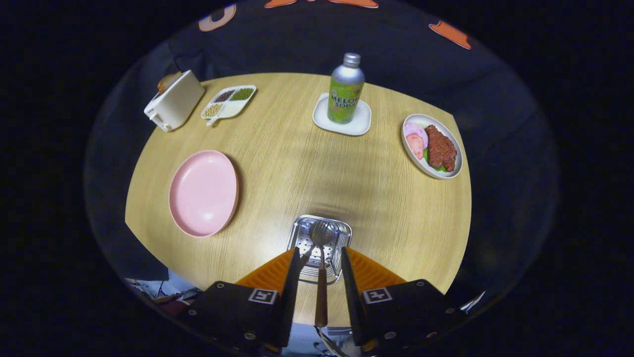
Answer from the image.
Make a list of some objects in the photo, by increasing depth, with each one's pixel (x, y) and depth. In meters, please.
green soda bottle: [347, 80]; 0.213 m
pink plate: [203, 194]; 0.289 m
brown fried meat: [442, 151]; 0.305 m
white divided plate: [230, 108]; 0.349 m
white divided plate: [424, 120]; 0.350 m
white divided plate: [360, 123]; 0.352 m

